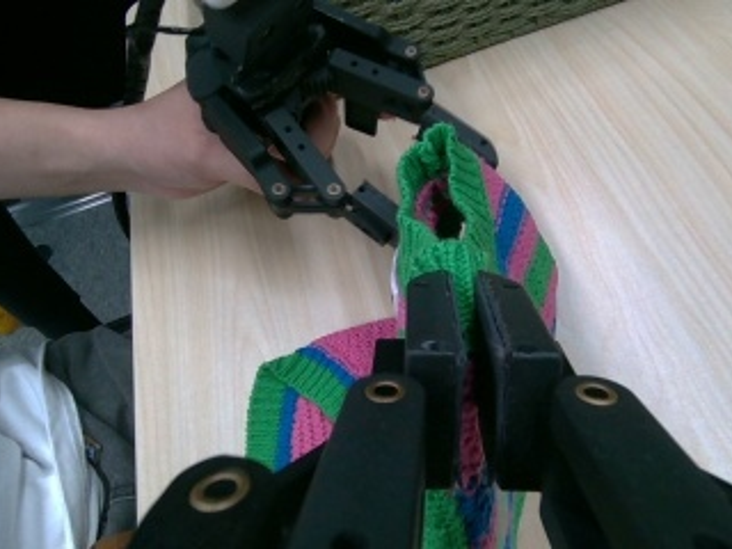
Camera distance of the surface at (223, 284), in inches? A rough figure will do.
roughly 12 in

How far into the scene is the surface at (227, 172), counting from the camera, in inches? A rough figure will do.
roughly 10 in

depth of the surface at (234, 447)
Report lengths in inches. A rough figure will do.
roughly 10 in

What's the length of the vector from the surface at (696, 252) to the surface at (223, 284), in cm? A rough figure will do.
roughly 26 cm

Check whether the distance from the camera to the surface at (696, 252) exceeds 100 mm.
yes

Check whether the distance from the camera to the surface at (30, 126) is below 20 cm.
no

